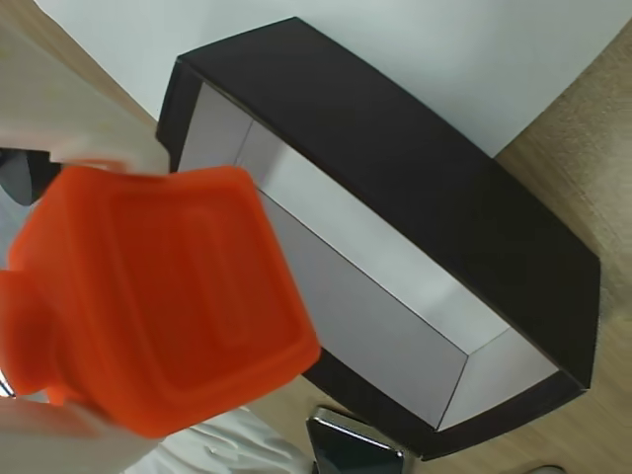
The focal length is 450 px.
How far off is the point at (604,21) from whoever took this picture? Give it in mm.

133 mm.

